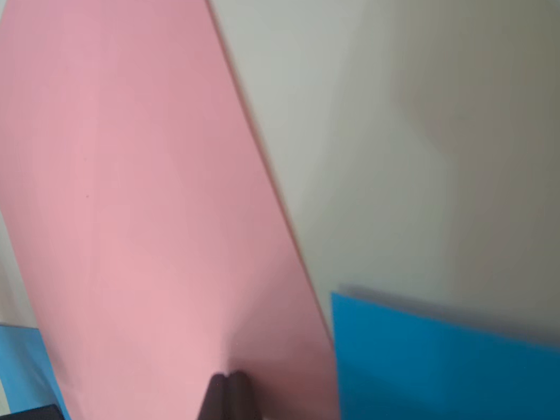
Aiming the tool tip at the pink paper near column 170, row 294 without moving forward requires 0.8 inches to the left and 0.2 inches up.
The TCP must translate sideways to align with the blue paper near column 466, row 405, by 1.7 inches to the right.
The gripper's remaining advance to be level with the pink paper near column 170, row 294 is 1.0 inches.
